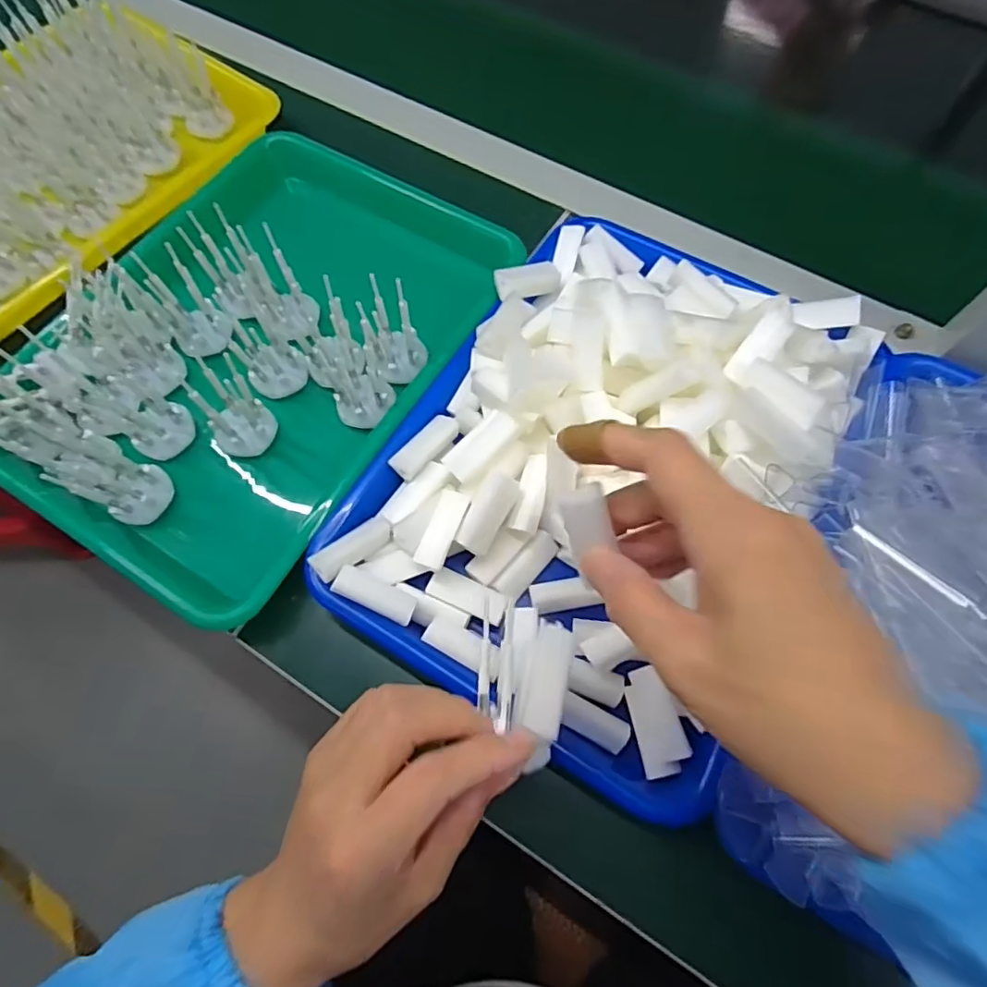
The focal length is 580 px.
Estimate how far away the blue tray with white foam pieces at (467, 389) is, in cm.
33.8
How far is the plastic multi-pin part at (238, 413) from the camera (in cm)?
36.0
